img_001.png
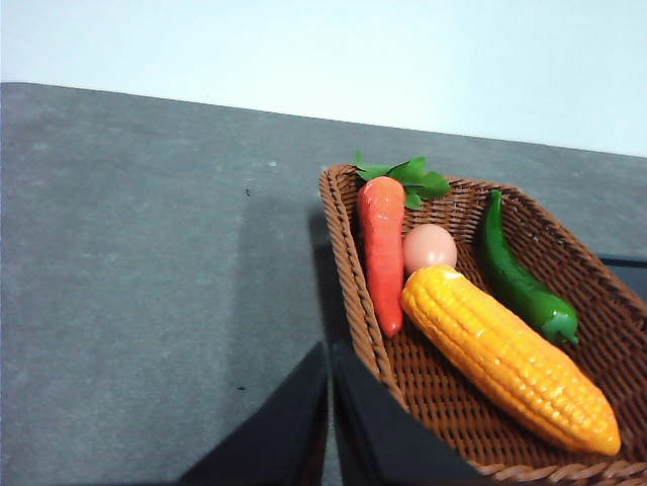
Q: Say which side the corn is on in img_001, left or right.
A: right
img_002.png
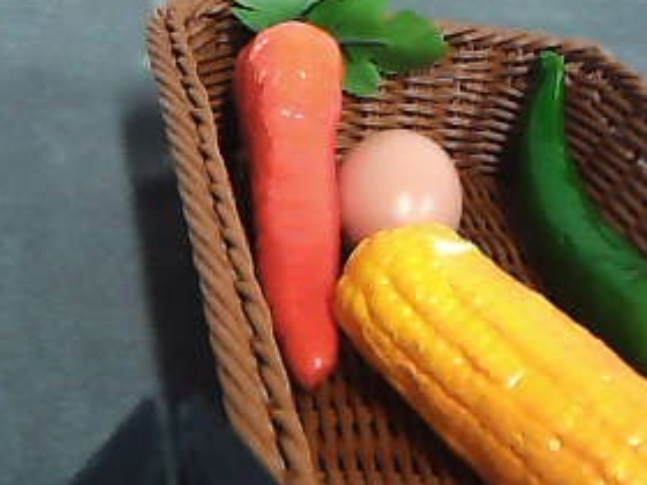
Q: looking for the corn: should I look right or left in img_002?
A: right
